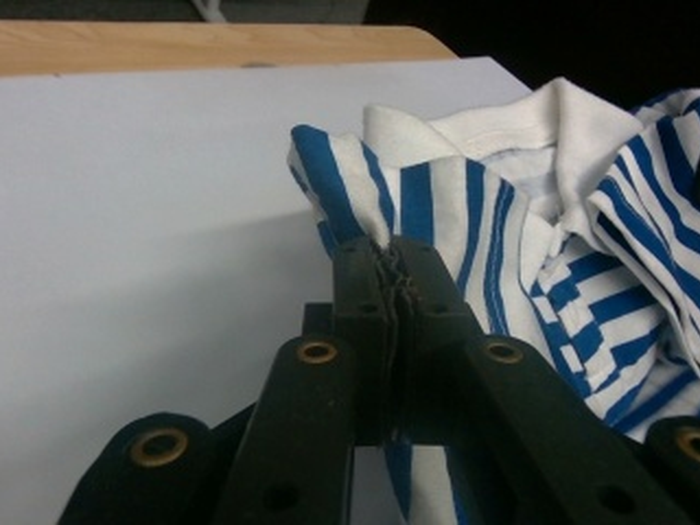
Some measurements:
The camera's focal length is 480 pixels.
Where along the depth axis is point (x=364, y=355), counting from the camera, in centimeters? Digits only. 8.1
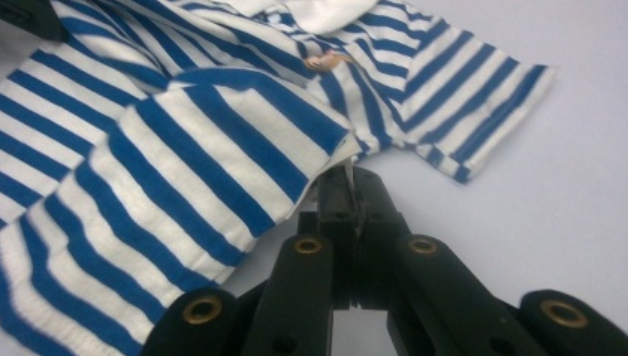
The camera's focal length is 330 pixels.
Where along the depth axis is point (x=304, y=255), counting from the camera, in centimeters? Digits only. 6.6
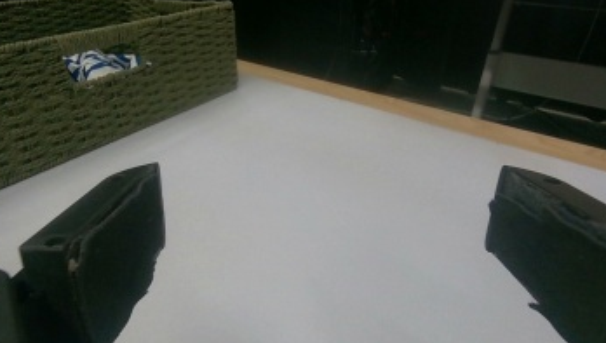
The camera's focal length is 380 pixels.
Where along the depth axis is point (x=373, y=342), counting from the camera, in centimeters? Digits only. 22.7
